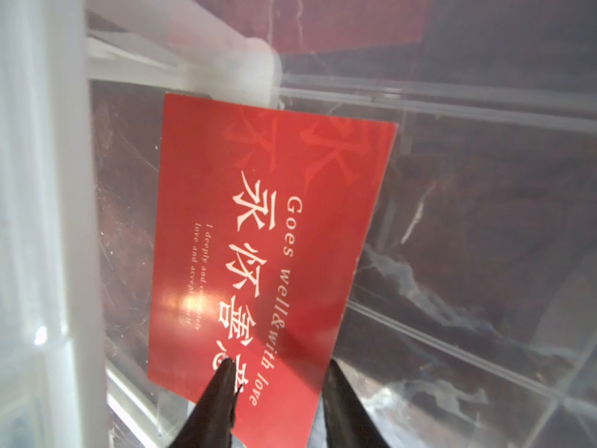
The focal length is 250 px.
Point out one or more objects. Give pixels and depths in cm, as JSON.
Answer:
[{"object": "red postcard", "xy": [266, 248], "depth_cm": 9.0}, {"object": "drawer", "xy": [469, 106], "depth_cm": 7.5}]

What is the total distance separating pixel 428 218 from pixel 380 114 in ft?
0.113

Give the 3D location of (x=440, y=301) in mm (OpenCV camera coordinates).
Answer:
(45, 23, 86)

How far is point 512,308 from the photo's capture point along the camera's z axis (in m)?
0.078

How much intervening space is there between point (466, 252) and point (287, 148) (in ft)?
0.204

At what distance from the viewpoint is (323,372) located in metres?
0.092

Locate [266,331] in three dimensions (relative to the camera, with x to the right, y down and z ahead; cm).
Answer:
(-1.2, 3.8, 9.5)

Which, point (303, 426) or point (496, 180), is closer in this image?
point (496, 180)

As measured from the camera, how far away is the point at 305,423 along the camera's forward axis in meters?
0.097

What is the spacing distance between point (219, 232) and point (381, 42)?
8.0cm

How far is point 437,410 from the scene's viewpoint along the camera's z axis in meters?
0.092

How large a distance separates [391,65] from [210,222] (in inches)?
3.10

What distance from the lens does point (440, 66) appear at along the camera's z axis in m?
0.076

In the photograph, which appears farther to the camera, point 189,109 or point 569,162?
point 189,109

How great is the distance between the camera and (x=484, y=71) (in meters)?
0.072

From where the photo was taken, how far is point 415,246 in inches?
3.39

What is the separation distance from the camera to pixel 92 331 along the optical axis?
2.08 inches
